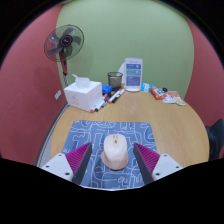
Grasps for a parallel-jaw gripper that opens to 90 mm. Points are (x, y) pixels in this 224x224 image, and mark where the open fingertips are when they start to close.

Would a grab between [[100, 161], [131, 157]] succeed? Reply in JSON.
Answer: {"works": true}

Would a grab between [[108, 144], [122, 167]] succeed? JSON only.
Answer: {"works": false, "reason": "finger_hits_object"}

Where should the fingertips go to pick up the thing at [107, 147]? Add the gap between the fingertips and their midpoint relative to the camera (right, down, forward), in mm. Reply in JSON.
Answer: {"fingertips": [[99, 153], [129, 150]], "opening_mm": 85, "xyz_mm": [7, 110, 220]}

